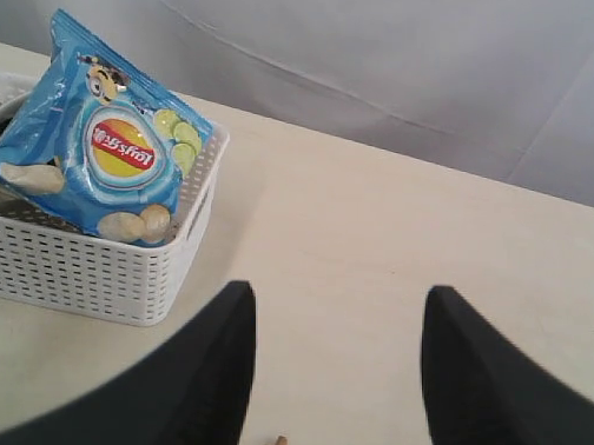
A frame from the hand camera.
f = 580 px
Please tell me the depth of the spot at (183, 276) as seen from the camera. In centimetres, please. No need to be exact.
45 cm
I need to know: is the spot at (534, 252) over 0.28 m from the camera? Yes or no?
yes
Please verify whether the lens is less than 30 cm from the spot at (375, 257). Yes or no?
no
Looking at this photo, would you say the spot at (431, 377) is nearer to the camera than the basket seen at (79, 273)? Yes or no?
yes
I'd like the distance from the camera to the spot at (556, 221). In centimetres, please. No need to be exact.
58 cm
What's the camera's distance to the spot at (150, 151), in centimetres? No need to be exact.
37 cm
